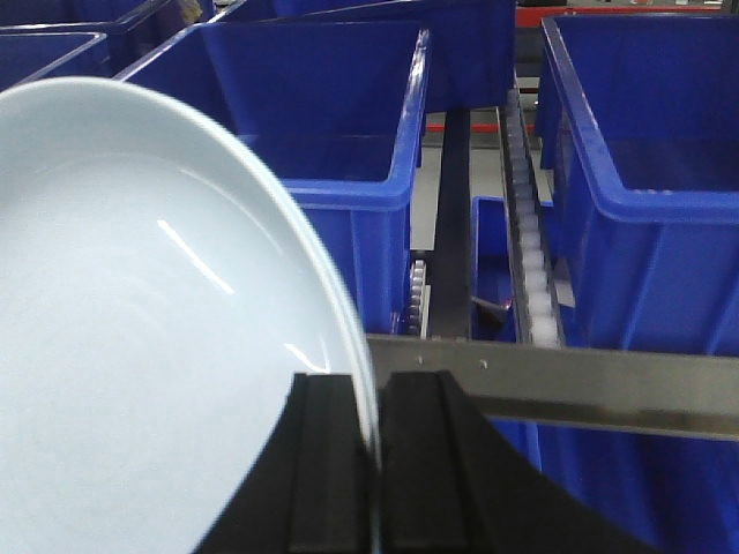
**Question:** Looking at this photo, is point (107, 508) farther from the camera than point (409, 465)?
**Answer:** yep

**Question:** Judging from the image, how far is point (208, 435) from point (409, 465)?
**Answer:** about 3.3 inches

**Question:** Measure the straight-line distance from point (105, 454) to point (198, 218).
**Answer:** about 2.8 inches

**Question:** From where the camera stands, is point (341, 237) or point (208, 435) closer?
**Answer:** point (208, 435)

**Question:** What depth would a depth sensor at the camera report for point (198, 218)?
**Answer:** about 6.0 inches

**Question:** Depth to point (102, 391), please.
**Answer:** about 6.3 inches

**Question:** How far from point (341, 237) is point (102, 391)?
**Answer:** about 12.5 inches

**Question:** Give me the range from the camera to point (105, 454).
**Answer:** about 6.3 inches

